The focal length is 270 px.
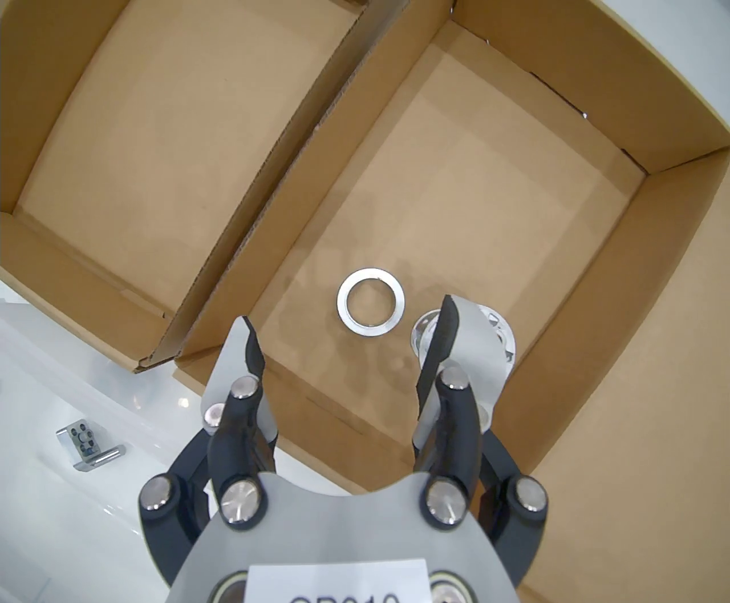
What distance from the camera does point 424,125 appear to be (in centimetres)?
20.4

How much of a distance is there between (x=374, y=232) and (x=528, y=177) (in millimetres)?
130

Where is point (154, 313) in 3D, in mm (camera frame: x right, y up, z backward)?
(-160, -10, -215)

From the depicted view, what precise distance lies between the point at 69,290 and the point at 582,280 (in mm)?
382

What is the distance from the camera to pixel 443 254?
0.702ft

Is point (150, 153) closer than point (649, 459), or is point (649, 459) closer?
point (649, 459)

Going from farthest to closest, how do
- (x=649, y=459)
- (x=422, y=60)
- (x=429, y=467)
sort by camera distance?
(x=422, y=60) → (x=649, y=459) → (x=429, y=467)

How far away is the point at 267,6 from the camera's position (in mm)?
195

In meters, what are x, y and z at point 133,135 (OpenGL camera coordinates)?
(-0.177, 0.132, -0.205)

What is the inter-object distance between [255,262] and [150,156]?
138 mm

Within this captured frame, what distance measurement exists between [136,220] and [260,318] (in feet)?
0.414

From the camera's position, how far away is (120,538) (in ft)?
0.780

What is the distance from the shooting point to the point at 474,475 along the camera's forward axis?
6.4 centimetres

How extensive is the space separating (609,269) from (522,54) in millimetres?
173

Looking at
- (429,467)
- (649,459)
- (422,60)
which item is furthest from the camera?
(422,60)

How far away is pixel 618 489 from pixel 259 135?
0.341m

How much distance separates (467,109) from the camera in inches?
7.97

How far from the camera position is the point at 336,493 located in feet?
0.757

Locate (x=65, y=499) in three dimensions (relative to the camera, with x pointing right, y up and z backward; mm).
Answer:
(-273, -185, -234)

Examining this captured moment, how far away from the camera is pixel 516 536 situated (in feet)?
0.206

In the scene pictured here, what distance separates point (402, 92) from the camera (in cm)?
20.1

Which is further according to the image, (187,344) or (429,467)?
(187,344)

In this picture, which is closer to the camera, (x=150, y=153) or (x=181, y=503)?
(x=181, y=503)
